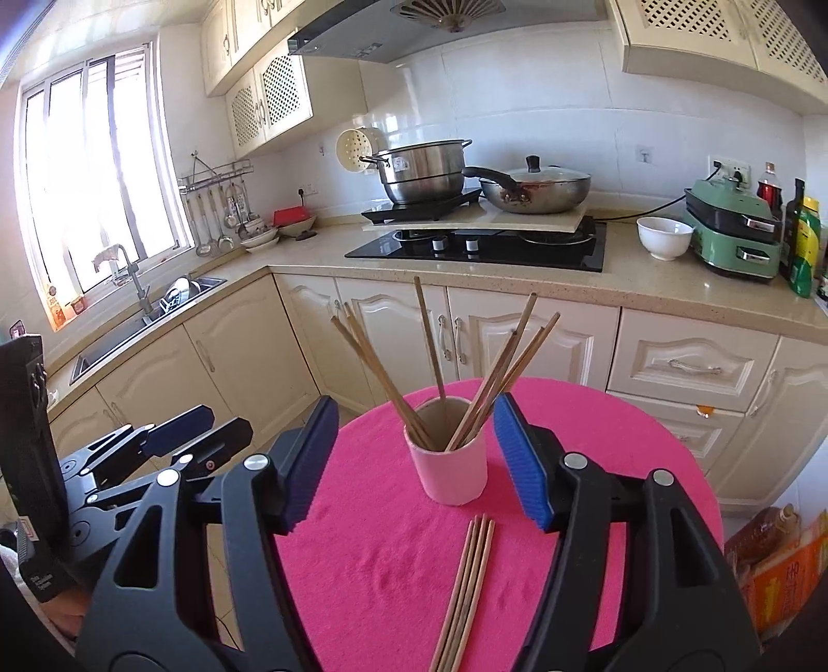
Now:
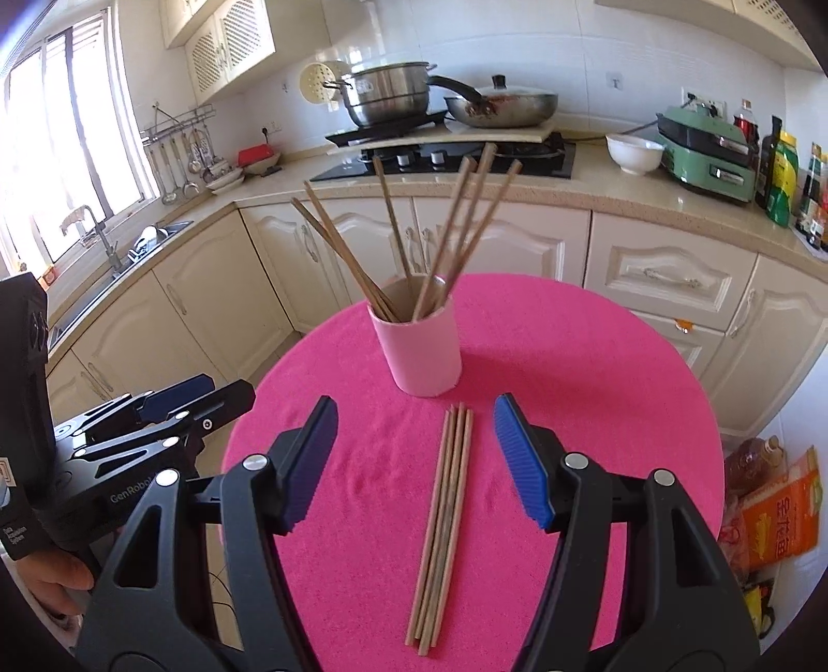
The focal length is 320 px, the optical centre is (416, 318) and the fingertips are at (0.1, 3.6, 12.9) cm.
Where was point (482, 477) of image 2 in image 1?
[498, 581]
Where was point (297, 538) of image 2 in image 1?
[323, 618]
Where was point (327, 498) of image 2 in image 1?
[354, 588]
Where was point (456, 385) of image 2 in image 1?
[480, 495]
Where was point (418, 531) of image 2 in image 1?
[436, 623]
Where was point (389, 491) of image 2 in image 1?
[412, 588]
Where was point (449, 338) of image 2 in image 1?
[477, 453]
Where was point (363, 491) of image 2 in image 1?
[388, 587]
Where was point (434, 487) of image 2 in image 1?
[453, 588]
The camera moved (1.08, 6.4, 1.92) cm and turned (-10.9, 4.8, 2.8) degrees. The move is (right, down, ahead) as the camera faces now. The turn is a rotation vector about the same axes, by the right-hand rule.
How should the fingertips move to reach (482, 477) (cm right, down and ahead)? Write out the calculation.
In image 1: (498, 581)
Lens distortion: too large to triangulate
Depth by eye ≈ 25.7 cm
Right of the camera ≈ 5.9 cm
Down from the camera ≈ 14.3 cm
Offset = (right, down, depth) - fingertips = (5.9, 14.3, 25.7) - (0.1, 3.6, 12.9) = (5.8, 10.7, 12.8) cm
Between the fingers? no
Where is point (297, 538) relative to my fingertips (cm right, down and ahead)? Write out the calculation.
In image 1: (323, 618)
Lens distortion: large, but it mostly cancels out here
Without the rotation = (323, 618) rotated by (10.9, -4.8, -2.8) degrees = (320, 529)
Parallax in x = 320 - 297 = 23 px
Pixels from centre = 320 - 416 = -96 px
Depth = (focal length × move right - pixels from centre × move ahead) / parallax = (320 × 1.08 - (-96) × 1.92) / 23 = (345.6 - (-184.32)) / 23 = 529.92 / 23 = 23.0 cm
Right of the camera ≈ -11.0 cm
Down from the camera ≈ 20.5 cm
Offset = (right, down, depth) - fingertips = (-11.0, 20.5, 23.0) - (0.1, 3.6, 12.9) = (-11.1, 16.9, 10.1) cm
Between the fingers? no
